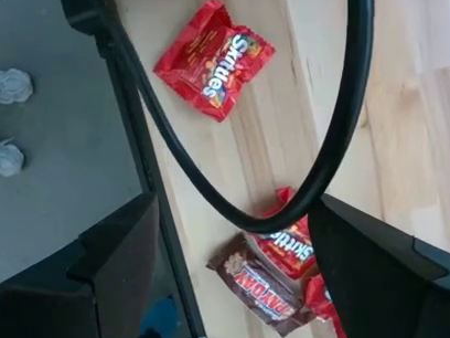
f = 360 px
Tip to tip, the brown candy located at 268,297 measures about 3.8 in.
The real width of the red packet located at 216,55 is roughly 2.7 in.
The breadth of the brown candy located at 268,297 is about 1.3 in.
